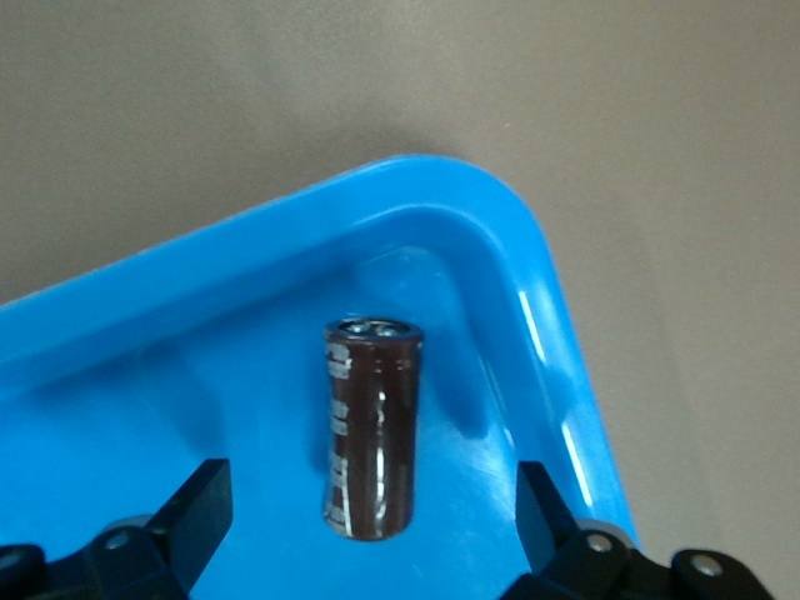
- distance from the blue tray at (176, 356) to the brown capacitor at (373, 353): 7 cm.
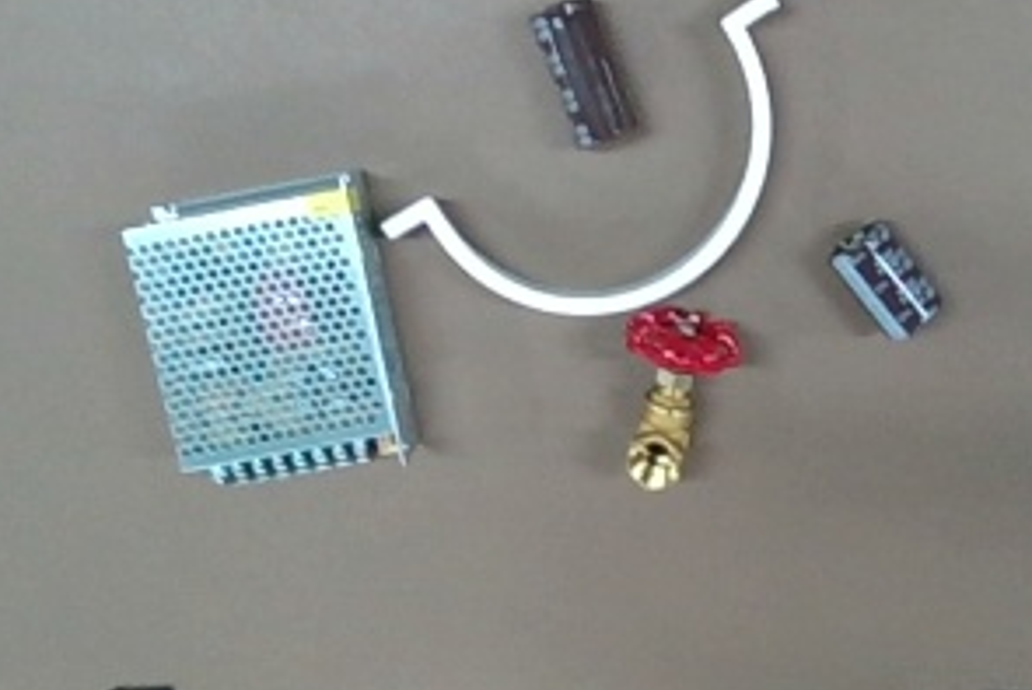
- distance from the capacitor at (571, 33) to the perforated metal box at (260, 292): 17 cm.
